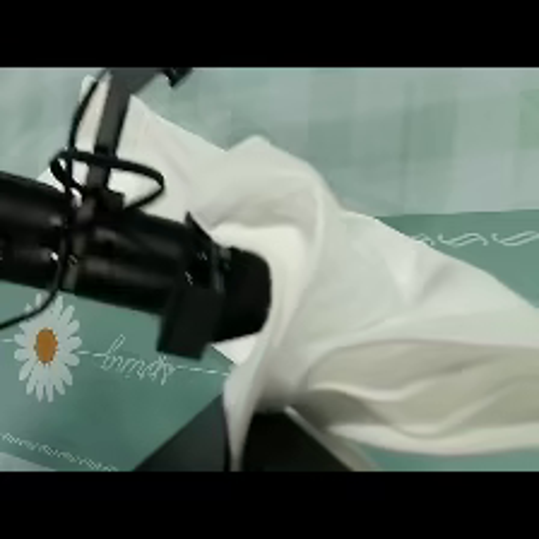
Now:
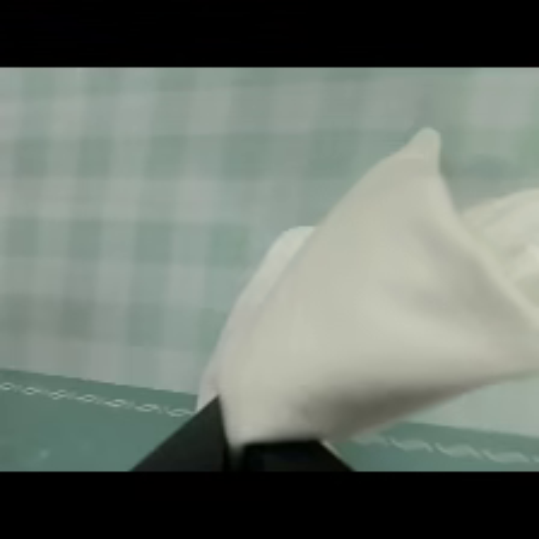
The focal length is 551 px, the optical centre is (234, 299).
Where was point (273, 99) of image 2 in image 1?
out of view
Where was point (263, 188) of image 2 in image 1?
out of view
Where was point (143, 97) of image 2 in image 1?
out of view
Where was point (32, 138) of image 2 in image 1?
out of view
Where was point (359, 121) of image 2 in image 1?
out of view
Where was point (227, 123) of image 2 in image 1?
out of view
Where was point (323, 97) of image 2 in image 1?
out of view
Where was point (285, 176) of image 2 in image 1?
out of view
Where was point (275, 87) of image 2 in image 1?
out of view
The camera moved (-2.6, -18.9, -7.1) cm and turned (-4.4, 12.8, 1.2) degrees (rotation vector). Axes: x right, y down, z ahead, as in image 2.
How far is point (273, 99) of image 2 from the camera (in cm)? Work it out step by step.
Same point in image 1: out of view, so can't triangulate
Estimated depth ≈ 46.2 cm
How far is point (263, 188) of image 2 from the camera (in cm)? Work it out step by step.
Same point in image 1: out of view, so can't triangulate
Estimated depth ≈ 47.6 cm
